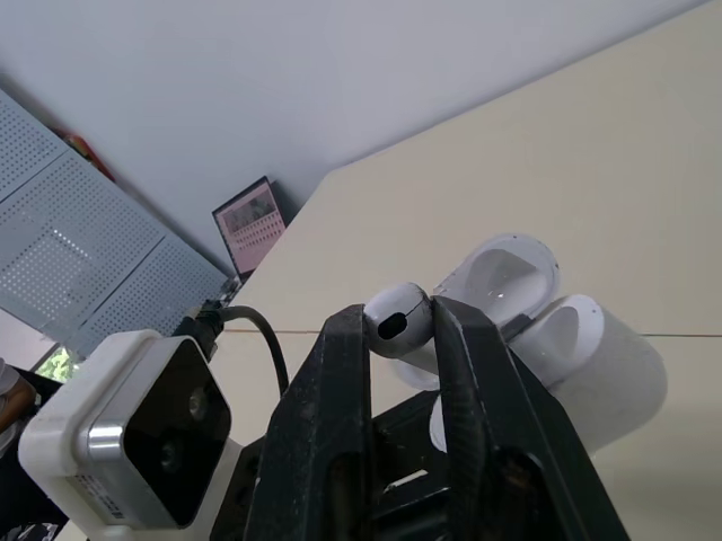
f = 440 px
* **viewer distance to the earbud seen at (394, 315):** 3.7 inches
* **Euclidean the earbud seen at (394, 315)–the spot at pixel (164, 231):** 57.3 inches
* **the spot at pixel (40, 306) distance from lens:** 47.4 inches
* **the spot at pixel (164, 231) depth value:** 55.0 inches
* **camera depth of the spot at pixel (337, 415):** 2.5 inches
